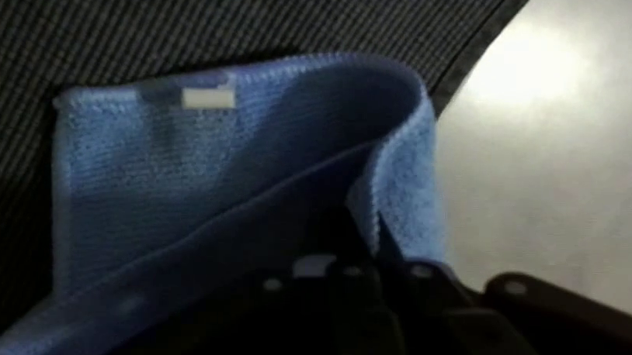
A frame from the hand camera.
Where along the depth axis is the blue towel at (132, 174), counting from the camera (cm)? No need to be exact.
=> 16
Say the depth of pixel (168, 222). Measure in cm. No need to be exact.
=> 17
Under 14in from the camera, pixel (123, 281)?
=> yes
